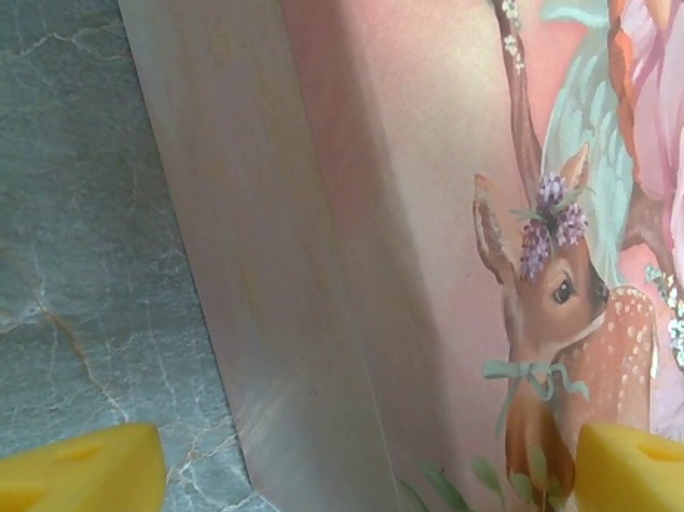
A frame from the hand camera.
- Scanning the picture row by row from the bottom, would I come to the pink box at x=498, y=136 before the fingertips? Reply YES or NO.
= NO
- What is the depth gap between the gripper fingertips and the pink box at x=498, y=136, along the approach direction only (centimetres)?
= 1.2
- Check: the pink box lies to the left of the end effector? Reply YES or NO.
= NO
